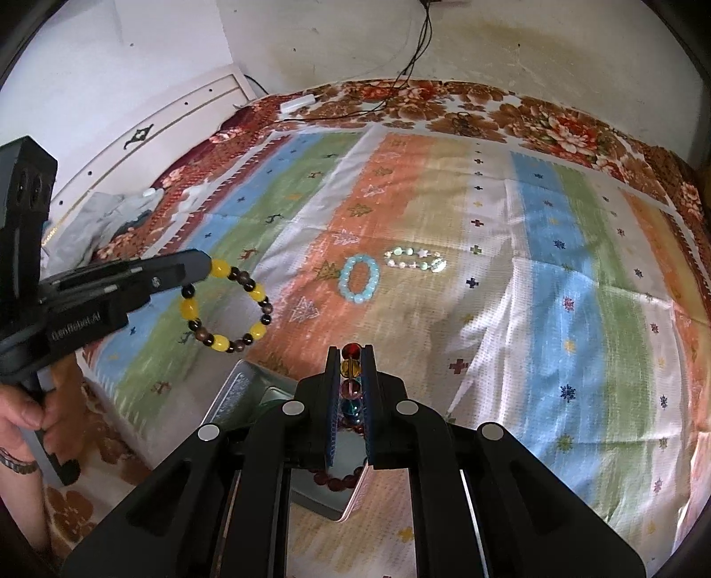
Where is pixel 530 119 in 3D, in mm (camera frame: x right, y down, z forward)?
(545, -530, 588)

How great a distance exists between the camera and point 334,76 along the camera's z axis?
0.87m

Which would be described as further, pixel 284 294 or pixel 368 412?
pixel 284 294

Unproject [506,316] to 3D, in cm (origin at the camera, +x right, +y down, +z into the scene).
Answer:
(17.8, 2.9, 28.4)

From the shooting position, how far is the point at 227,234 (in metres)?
0.46

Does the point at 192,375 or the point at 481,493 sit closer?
the point at 481,493

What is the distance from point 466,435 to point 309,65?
1.28 metres

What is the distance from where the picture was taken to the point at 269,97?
93.6 centimetres

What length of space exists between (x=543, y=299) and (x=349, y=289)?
0.25m

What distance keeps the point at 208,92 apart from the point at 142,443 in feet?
4.20

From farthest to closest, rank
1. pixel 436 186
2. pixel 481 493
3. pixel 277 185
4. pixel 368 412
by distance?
1. pixel 277 185
2. pixel 436 186
3. pixel 368 412
4. pixel 481 493

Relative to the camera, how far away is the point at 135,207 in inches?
22.94

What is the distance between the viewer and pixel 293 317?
1.082 ft

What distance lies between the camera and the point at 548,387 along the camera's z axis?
226 mm

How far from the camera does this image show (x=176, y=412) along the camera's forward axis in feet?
0.84

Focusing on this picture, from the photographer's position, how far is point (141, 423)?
0.801ft

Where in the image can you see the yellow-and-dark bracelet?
(227, 307)

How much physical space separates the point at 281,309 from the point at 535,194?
1.616 feet
